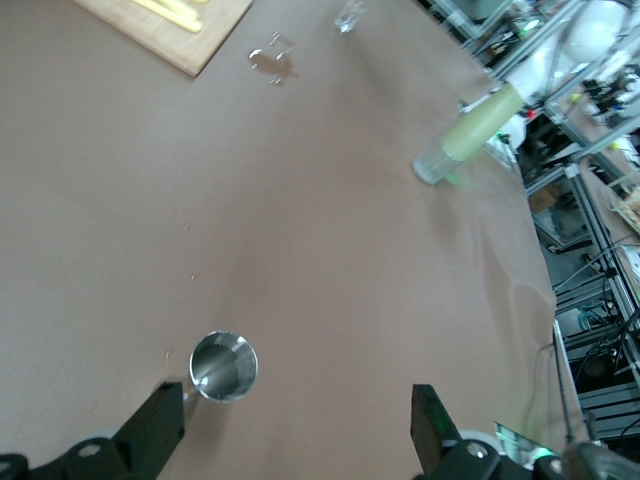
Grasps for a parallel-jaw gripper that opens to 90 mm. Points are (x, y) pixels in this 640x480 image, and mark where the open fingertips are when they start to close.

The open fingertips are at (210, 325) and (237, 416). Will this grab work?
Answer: Yes

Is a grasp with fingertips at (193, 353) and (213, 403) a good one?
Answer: No

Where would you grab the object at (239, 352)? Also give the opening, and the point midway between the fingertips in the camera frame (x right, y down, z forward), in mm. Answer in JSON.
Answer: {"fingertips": [[195, 323], [254, 408]], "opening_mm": 85, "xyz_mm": [-82, 101, 321]}

